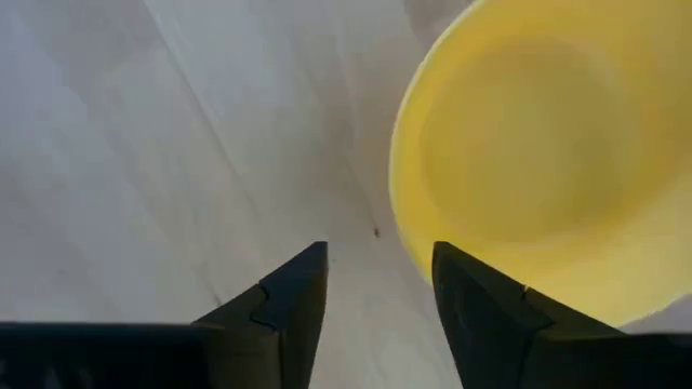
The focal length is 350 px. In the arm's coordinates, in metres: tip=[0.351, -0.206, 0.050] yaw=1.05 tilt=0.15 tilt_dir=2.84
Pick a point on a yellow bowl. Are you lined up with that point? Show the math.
Yellow bowl: at (542, 166)
Where the gripper would land: (375, 218)
Offset right in the image ≈ 0.065 m
Offset up in the image ≈ 0.025 m
Image right, in the arm's axes = (cos(yaw), sin(yaw)) = (cos(1.05), sin(1.05)) = (0.498, 0.867)
Image up, in the arm's axes = (-sin(yaw), cos(yaw)) = (-0.867, 0.498)
Move = offset right × image right + offset up × image up = 0.065 × (0.498, 0.867) + 0.025 × (-0.867, 0.498) = (0.011, 0.069) m
Goal = tip + move = (0.351, -0.206) + (0.011, 0.069) = (0.362, -0.137) m
Distance to move = √(0.011² + 0.069²) = 0.070 m
Lined up (within 0.02 m)? 0.070 ≥ 0.02, so no
